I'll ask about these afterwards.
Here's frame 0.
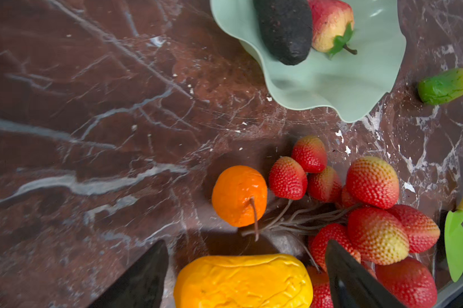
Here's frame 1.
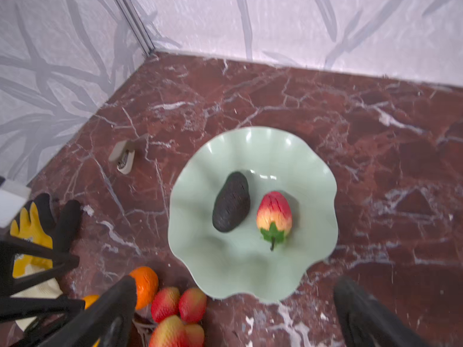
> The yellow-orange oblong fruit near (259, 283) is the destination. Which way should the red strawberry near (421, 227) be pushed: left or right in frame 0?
left
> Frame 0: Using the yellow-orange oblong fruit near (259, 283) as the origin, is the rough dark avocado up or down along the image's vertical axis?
up
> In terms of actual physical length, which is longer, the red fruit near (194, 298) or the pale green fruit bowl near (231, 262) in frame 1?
the pale green fruit bowl
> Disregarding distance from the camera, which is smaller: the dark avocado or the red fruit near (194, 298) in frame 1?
the red fruit
